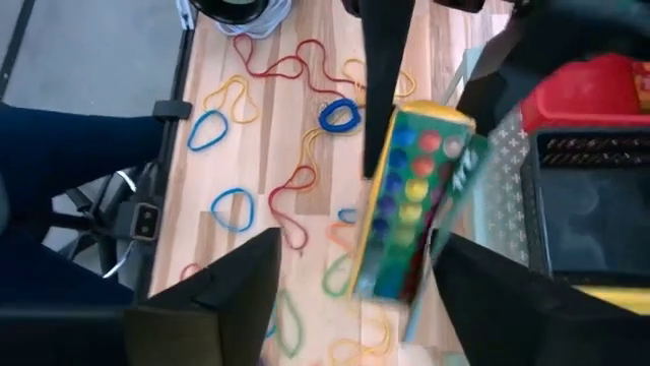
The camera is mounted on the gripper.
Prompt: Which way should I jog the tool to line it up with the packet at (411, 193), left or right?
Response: For alignment with the packet at (411, 193), the direction of travel is right.

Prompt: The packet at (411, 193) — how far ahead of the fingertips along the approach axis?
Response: In the pointing direction, the distance still to close between the jaws and the packet at (411, 193) is 0.6 centimetres.

